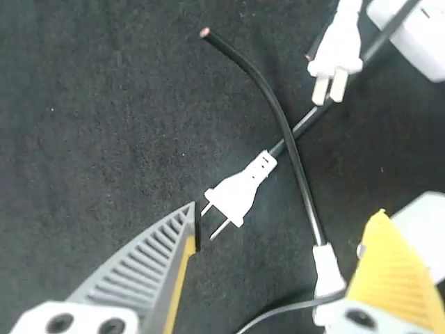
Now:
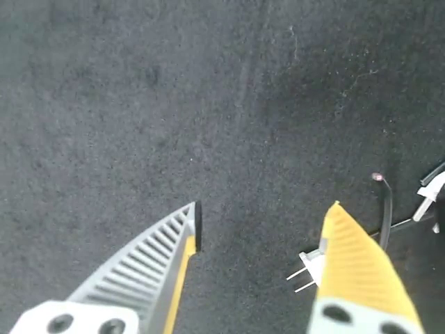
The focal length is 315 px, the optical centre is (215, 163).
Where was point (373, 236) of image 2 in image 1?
[280, 142]
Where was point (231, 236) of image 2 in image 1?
[121, 186]
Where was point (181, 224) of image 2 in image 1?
on the gripper
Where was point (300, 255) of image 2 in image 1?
[206, 192]
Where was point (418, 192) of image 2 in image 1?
[308, 69]
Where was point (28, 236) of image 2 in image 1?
out of view
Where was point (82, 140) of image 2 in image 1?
out of view
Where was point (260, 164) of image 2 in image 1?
[122, 90]
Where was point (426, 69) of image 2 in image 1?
out of view
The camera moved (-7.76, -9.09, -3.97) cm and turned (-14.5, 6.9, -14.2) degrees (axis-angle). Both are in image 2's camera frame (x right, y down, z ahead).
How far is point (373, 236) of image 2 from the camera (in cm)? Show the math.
Same point in image 1: (280, 142)
Lens distortion: small
With the camera's turn undone = (280, 142) rotated by (14.5, -6.9, 14.2) degrees = (257, 73)
Disparity in y = 73 − 236 = -163 px
Pixels from centre = 73 − 163 = -90 px
Depth = (focal length × move down − pixels from centre × move ahead) ÷ disparity = (315 × (-9.09) − (-90) × (-3.97)) ÷ (-163) = (-2863.35 − 357.3) ÷ (-163) = -3220.65 ÷ (-163) = 19.8 cm
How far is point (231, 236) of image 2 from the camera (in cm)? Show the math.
Same point in image 1: (121, 186)
Lens distortion: small
With the camera's turn undone = (121, 186) rotated by (14.5, -6.9, 14.2) degrees = (83, 75)
Disparity in y = 75 − 236 = -161 px
Pixels from centre = 75 − 163 = -88 px
Depth = (focal length × move down − pixels from centre × move ahead) ÷ disparity = (315 × (-9.09) − (-88) × (-3.97)) ÷ (-161) = (-2863.35 − 349.36) ÷ (-161) = -3212.71 ÷ (-161) = 20.0 cm
